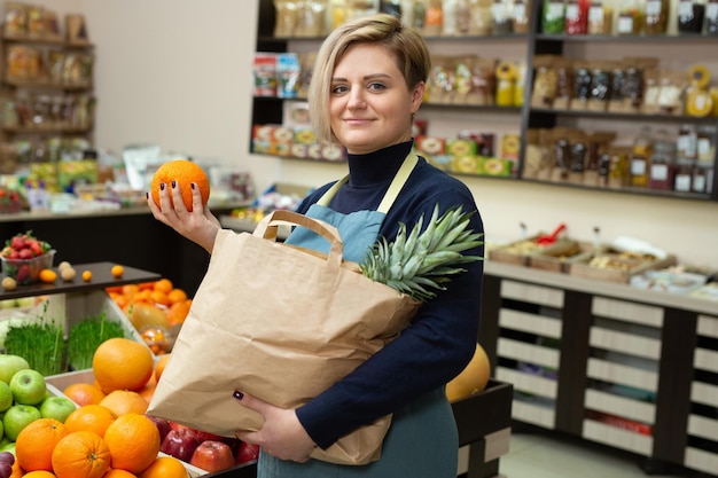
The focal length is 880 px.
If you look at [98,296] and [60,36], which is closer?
[98,296]

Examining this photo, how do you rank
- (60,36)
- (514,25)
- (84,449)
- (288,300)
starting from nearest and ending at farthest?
1. (288,300)
2. (84,449)
3. (514,25)
4. (60,36)

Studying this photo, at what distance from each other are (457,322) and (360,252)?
21 cm

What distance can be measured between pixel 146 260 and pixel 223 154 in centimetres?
108

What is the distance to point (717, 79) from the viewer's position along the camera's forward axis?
4.11 m

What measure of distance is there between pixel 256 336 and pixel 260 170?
4778mm

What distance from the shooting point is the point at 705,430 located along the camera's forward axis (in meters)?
3.69

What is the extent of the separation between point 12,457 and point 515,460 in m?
2.69

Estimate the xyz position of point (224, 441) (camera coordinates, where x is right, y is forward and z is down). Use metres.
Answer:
(-0.32, 2.05, 0.47)

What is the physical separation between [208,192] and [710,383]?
271 cm

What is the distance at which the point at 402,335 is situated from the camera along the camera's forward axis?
145 cm

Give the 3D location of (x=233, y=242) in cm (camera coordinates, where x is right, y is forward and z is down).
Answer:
(-20, 141, 1)

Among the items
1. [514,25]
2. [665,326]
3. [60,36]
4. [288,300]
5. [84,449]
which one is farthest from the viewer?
[60,36]

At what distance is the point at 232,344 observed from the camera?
1383mm

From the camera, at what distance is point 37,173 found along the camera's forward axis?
6.00m

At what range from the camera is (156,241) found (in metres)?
5.64

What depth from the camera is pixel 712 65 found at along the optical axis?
13.5ft

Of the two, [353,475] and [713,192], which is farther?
[713,192]

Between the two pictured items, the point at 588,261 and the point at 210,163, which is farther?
the point at 210,163

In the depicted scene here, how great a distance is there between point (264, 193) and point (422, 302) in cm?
437

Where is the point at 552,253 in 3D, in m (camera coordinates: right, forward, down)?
(0.95, 4.31, 0.07)

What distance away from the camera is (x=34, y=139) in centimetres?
716

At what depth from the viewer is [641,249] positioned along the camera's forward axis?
4.27 meters
